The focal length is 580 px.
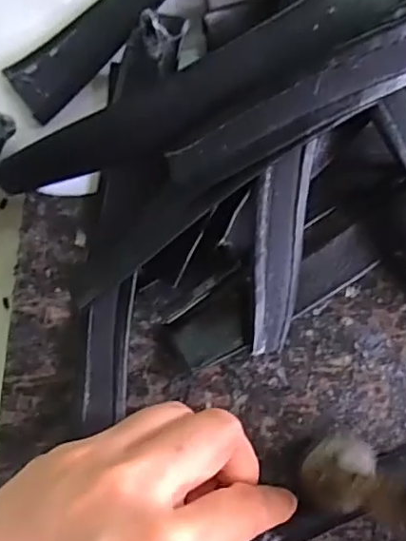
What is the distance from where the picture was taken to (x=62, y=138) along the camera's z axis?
23.7 cm

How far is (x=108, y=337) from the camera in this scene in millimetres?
231

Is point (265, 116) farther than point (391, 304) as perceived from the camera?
No

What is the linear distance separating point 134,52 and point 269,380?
0.437 feet

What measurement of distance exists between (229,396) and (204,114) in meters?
0.10

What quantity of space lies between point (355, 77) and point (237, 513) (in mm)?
152

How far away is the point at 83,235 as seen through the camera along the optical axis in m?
0.24

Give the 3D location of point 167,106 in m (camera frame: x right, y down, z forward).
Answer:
(-0.013, -0.056, 0.231)

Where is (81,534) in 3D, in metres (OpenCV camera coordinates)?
(-0.034, 0.072, 0.148)

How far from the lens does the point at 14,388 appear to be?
0.741 feet

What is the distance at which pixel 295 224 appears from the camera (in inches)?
9.08

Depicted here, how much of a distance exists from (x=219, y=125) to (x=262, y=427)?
115 mm

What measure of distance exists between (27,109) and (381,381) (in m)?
0.18

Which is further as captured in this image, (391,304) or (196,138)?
(391,304)

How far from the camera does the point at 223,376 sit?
0.24 meters

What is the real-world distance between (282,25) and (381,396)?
14.4 centimetres

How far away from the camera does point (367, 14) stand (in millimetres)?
224

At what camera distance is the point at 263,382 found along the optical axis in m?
0.24

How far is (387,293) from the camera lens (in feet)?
0.82

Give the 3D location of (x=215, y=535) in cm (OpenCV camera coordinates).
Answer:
(0.4, 7.7, 15.9)
